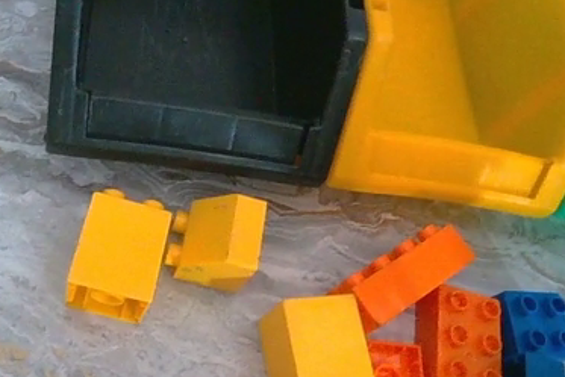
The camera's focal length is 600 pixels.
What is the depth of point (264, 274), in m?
0.27
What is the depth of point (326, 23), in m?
0.26
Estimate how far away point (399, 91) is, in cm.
33.3
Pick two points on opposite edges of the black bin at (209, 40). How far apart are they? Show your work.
True span ~ 11.9 cm
Edge pixels: (58, 5), (366, 29)
Apparent span = sqrt((366 - 58)**2 + (29 - 5)**2) = 309 px
